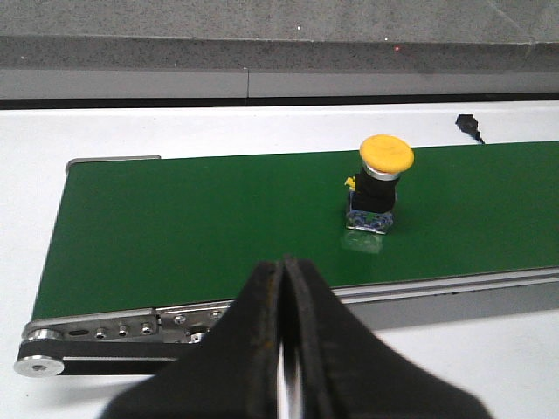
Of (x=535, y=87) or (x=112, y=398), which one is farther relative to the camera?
(x=535, y=87)

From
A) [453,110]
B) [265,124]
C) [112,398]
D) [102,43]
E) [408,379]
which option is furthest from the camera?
[453,110]

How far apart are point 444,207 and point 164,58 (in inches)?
13.98

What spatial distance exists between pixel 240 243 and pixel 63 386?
0.162 metres

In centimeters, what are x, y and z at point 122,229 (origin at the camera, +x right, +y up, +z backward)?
(-12.1, -3.0, -32.9)

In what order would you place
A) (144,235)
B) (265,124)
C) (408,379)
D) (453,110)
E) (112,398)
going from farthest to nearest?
1. (453,110)
2. (265,124)
3. (144,235)
4. (112,398)
5. (408,379)

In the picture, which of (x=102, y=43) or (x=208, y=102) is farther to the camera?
(x=208, y=102)

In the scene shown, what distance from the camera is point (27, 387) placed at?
12.12 inches

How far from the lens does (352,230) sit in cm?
34.7

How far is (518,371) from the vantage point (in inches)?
13.74

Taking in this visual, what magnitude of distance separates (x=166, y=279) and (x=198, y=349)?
241 mm

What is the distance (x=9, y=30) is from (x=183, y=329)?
1.292 ft

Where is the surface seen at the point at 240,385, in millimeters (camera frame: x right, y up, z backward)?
(-6, -28, -61)

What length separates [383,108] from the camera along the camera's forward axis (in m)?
0.604

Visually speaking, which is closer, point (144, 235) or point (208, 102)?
point (144, 235)

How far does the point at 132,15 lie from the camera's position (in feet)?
1.718

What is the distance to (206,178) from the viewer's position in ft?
1.232

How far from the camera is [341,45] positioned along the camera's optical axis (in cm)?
53.0

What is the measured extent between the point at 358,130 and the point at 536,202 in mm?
234

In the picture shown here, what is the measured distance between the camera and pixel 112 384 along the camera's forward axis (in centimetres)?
31.5

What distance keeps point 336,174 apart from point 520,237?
0.160 meters

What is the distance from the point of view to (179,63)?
0.518 meters

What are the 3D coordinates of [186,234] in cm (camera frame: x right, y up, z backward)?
(-7.2, -3.4, -33.1)
